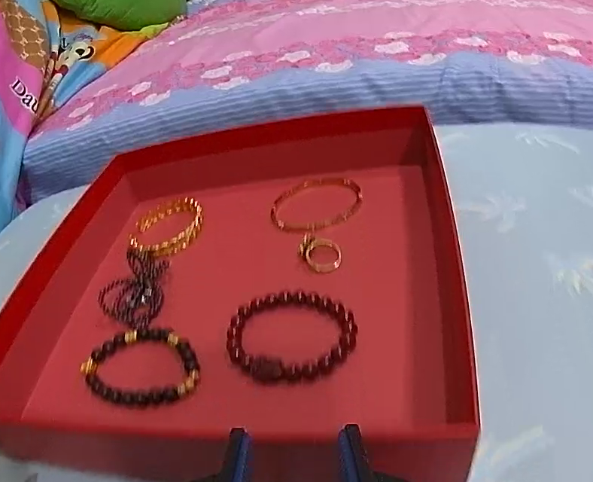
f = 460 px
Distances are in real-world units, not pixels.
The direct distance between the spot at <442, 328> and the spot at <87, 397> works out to 7.4 inches.
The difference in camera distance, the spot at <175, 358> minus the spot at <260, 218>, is -3.3 inches.
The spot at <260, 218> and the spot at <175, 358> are 4.7 inches apart.
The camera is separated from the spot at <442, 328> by 8.2 inches.
